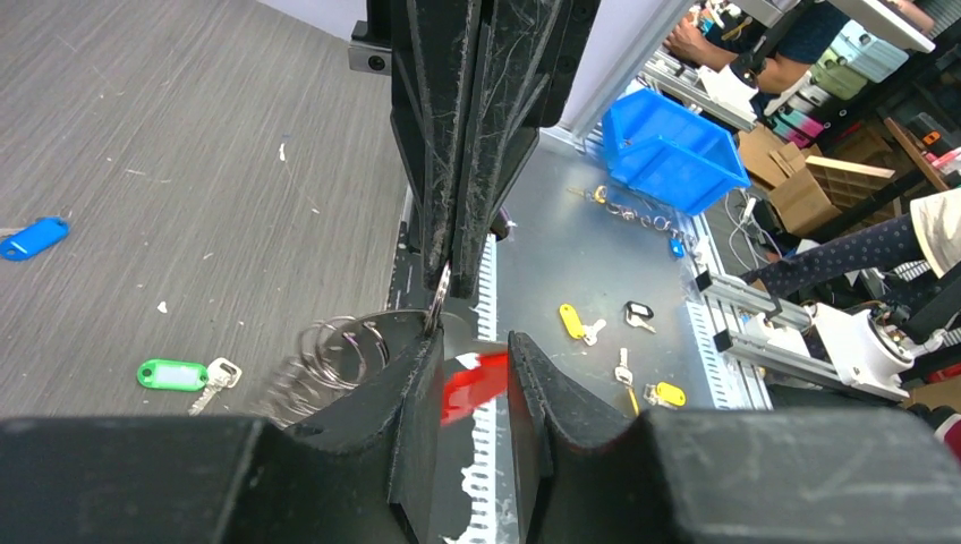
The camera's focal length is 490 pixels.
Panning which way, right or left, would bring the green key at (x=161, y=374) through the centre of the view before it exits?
left
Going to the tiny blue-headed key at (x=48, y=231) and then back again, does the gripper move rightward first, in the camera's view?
no
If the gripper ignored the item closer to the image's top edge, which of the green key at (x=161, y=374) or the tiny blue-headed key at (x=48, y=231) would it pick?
the green key
